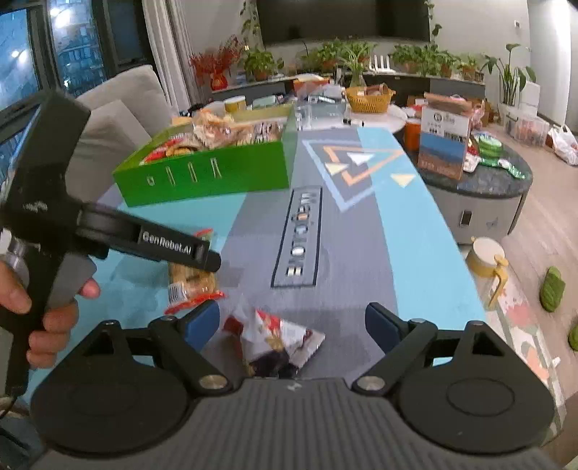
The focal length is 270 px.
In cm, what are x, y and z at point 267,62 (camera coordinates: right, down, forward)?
(-23.1, -156.9, 199.1)

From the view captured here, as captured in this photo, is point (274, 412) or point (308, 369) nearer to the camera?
point (274, 412)

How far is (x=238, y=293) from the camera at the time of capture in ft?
0.735

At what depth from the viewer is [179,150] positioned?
34.1 cm

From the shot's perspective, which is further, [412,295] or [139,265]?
[139,265]

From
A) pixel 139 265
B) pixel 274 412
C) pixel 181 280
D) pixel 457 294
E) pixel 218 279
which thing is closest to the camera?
pixel 274 412

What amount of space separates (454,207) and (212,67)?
7.724 feet

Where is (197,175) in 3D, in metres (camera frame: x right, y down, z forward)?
(-0.130, -0.087, 0.340)

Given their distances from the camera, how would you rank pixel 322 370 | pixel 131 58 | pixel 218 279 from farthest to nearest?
pixel 131 58, pixel 218 279, pixel 322 370

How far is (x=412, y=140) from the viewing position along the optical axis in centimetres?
79.3

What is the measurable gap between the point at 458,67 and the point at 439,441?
2869mm

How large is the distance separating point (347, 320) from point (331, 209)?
0.476 feet

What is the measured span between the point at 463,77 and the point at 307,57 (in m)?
1.526

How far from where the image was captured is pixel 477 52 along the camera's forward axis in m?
1.731

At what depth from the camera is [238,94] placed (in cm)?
215.9

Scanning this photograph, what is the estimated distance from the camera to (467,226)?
0.681 m

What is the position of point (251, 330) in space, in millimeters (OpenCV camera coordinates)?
(-26, 57, 161)

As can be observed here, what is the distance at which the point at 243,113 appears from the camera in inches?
18.55

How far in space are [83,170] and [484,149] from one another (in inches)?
53.15

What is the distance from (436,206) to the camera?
27.7 cm

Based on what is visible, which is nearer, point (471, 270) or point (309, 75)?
point (471, 270)

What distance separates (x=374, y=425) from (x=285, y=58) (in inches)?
105.98

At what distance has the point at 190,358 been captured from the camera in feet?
0.211
